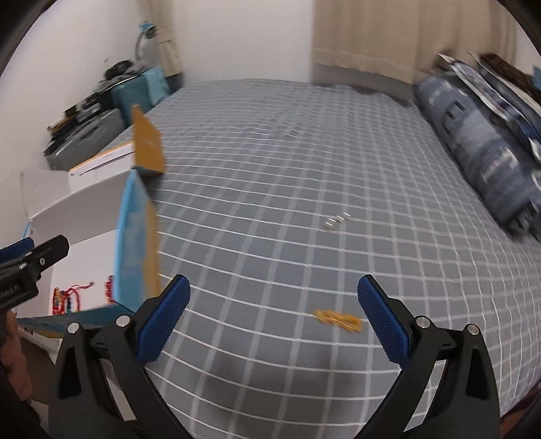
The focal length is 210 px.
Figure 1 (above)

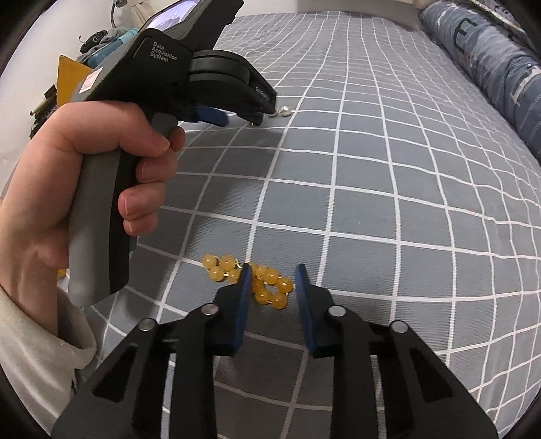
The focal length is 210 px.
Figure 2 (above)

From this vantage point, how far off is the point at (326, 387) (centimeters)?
9
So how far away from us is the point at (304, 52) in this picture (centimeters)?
37
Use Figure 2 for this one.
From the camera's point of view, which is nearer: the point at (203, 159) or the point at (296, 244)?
point at (296, 244)
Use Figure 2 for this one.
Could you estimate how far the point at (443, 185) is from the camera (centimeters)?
14
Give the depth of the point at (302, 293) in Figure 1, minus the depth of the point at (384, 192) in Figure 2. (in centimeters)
13
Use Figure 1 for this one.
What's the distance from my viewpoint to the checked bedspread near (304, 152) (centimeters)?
55
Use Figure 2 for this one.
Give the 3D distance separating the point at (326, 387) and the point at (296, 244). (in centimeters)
9
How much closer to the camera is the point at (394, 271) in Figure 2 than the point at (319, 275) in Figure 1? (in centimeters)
18
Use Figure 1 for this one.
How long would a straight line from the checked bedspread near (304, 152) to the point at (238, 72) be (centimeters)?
87
